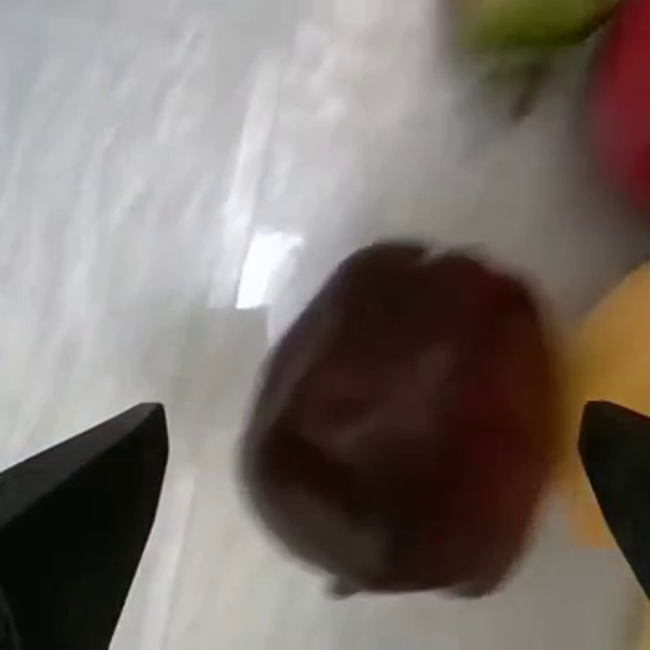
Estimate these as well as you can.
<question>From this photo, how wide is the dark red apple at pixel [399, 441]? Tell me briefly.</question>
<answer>The width of the dark red apple at pixel [399, 441] is 2.4 inches.</answer>
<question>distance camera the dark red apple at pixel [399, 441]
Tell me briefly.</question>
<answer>The camera is separated from the dark red apple at pixel [399, 441] by 4.1 inches.</answer>
